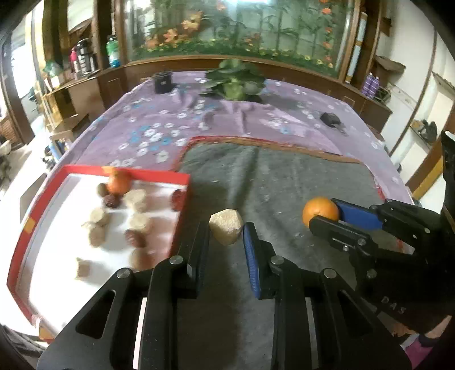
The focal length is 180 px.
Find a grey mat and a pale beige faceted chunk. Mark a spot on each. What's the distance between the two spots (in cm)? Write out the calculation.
Grey mat: at (284, 176), depth ≈ 25.4 cm
Pale beige faceted chunk: at (227, 227), depth ≈ 11.7 cm
Gap in the image plane ≈ 9.8 cm
Depth gap = 25.4 − 11.7 = 13.7 cm
Total distance = √(gap in the image plane² + depth gap²) = √(9.8² + 13.7²) = 16.8 cm
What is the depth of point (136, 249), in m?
0.145
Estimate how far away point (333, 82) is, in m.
1.016
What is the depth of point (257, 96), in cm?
44.1
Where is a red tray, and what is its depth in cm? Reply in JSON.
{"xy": [183, 177], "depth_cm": 20.8}
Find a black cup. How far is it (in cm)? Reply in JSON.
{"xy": [163, 81], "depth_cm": 42.6}
